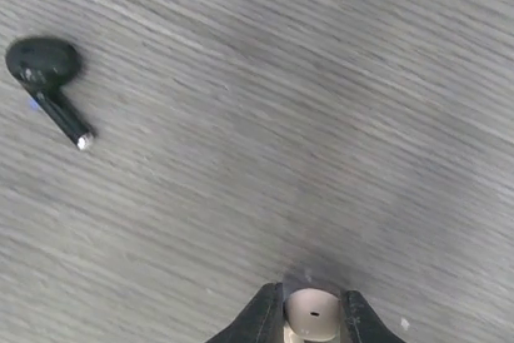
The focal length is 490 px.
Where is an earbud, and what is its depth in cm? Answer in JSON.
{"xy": [44, 63], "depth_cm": 13.3}
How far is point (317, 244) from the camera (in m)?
0.151
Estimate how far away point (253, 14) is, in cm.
13.5
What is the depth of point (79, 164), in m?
0.150
